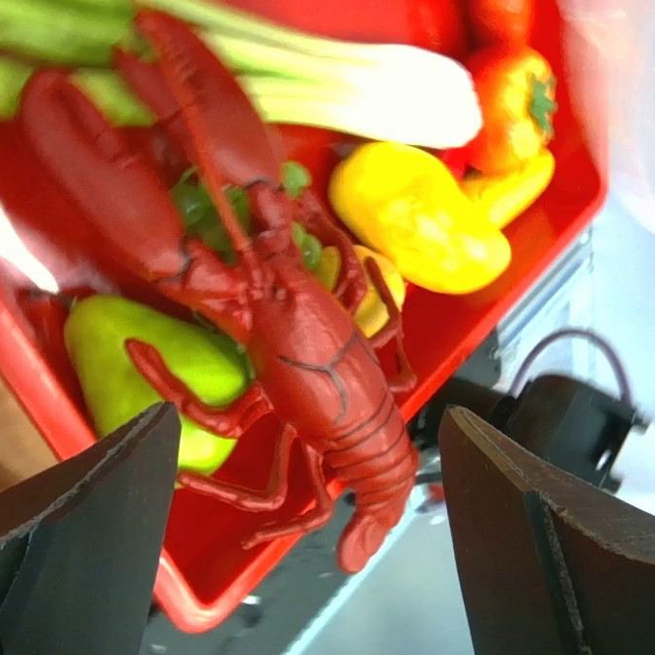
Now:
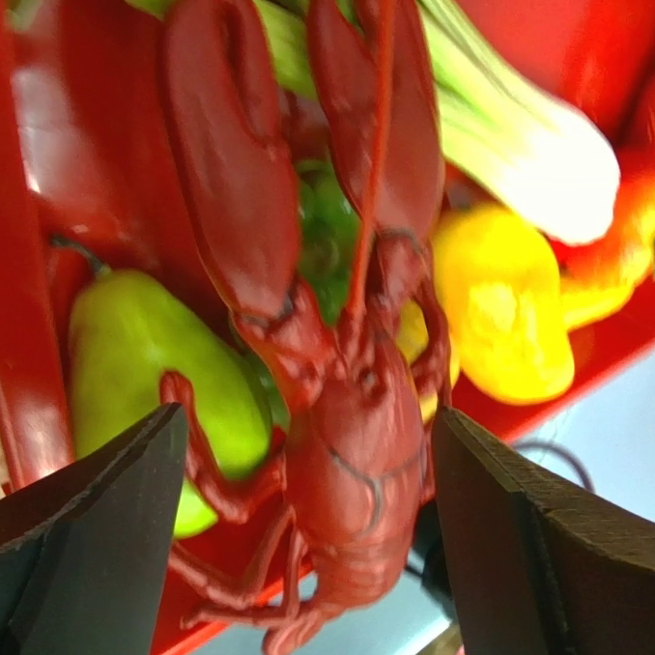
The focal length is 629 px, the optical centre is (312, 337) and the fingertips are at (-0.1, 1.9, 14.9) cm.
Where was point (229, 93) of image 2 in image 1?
[79, 141]
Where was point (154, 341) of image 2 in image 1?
[121, 332]
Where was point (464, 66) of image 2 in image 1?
[266, 52]
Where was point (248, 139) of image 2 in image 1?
[105, 163]
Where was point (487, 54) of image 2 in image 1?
[284, 36]
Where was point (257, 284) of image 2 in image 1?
[158, 252]
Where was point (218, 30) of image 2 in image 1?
[54, 106]
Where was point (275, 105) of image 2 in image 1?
[114, 134]
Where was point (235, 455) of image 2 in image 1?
[215, 390]
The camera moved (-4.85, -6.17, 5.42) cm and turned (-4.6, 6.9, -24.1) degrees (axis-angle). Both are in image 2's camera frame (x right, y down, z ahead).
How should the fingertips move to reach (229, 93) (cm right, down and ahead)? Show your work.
Match in image 1: (79, 141)
Lens distortion: small
Corrected for the turn = (79, 141) rotated by (4.6, -6.9, 24.1) degrees = (103, -27)
Disparity in x = 103 − 229 = -126 px
Pixels from centre = 103 − 312 = -209 px
Depth = (focal length × move right − pixels from centre × move ahead) ÷ disparity = (629 × (-4.85) − (-209) × 5.42) ÷ (-126) = (-3050.65 − (-1132.78)) ÷ (-126) = -1917.87 ÷ (-126) = 15.2 cm
Right of the camera = (x − centre x) × depth ÷ focal length = (229 − 312) × 15.2 ÷ 629 = -2.0 cm
Down from the camera = (y − centre y) × depth ÷ focal length = (93 − 337) × 15.2 ÷ 629 = -5.9 cm
Offset = (right, down, depth) − fingertips = (-2.0, -5.9, 15.2) − (-0.1, 1.9, 14.9) = (-1.9, -7.8, 0.3) cm
Would the fingertips close on that exact spot? no
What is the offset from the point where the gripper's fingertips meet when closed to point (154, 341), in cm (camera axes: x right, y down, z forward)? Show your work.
Match in image 1: (121, 332)
Lens distortion: small
Corrected for the turn = (121, 332) rotated by (4.6, -6.9, 24.1) degrees = (66, 183)
Disparity in y = 183 − 341 = -158 px
Pixels from centre = 183 − 337 = -154 px
Depth = (focal length × move down − pixels from centre × move ahead) ÷ disparity = (629 × (-6.17) − (-154) × 5.42) ÷ (-158) = (-3880.93 − (-834.68)) ÷ (-158) = -3046.25 ÷ (-158) = 19.3 cm
Right of the camera = (x − centre x) × depth ÷ focal length = (154 − 312) × 19.3 ÷ 629 = -4.8 cm
Down from the camera = (y − centre y) × depth ÷ focal length = (341 − 337) × 19.3 ÷ 629 = 0.1 cm
Offset = (right, down, depth) − fingertips = (-4.8, 0.1, 19.3) − (-0.1, 1.9, 14.9) = (-4.7, -1.8, 4.4) cm
Would the fingertips close on that exact spot? no
